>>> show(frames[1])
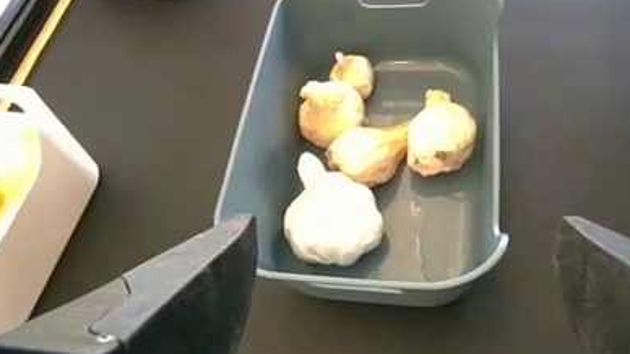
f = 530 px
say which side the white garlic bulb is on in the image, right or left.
right
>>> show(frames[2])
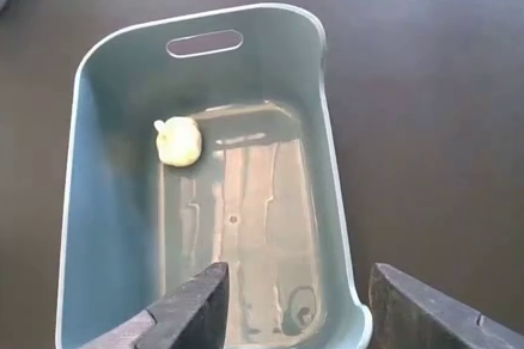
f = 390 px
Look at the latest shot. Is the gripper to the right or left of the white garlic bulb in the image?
right
